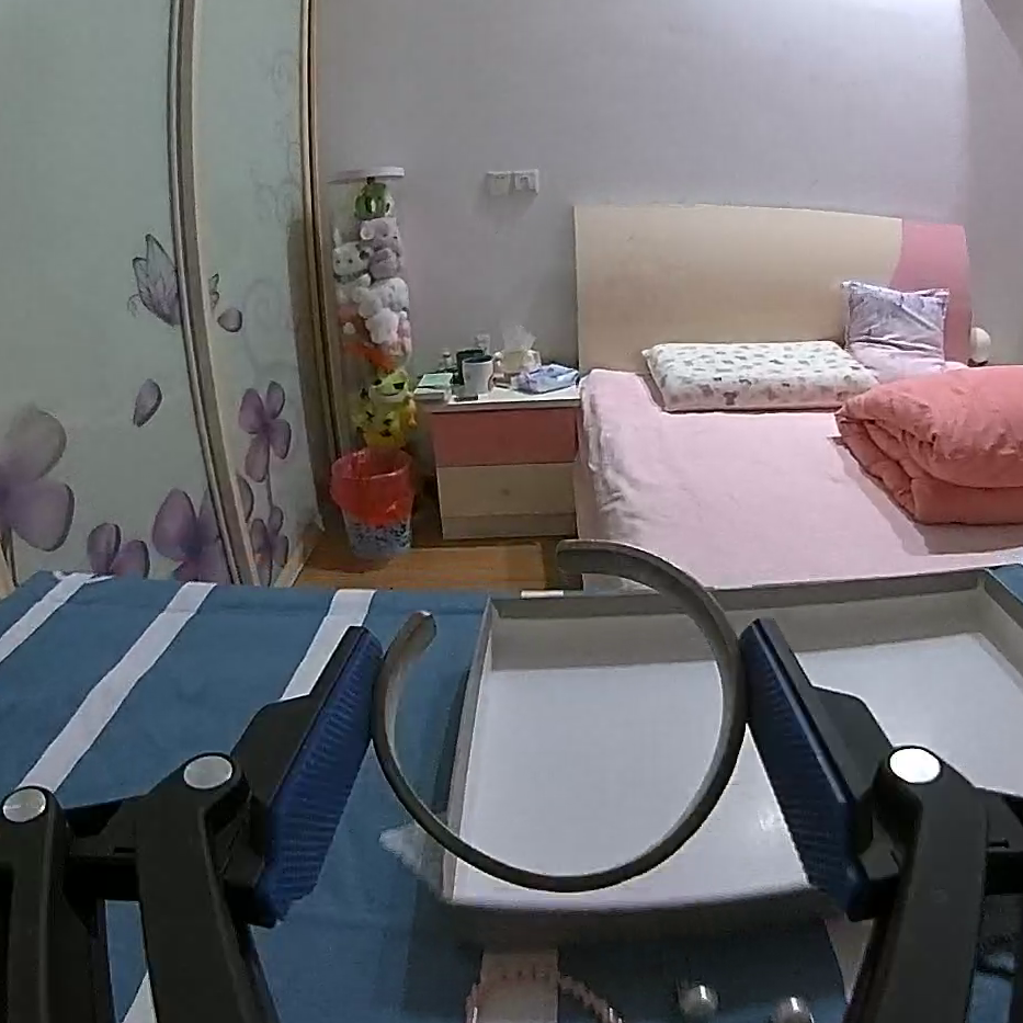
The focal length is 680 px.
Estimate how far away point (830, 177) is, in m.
2.081
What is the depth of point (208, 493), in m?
1.439
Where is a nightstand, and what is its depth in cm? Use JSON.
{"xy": [506, 450], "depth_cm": 200.4}
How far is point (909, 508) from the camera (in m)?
1.214
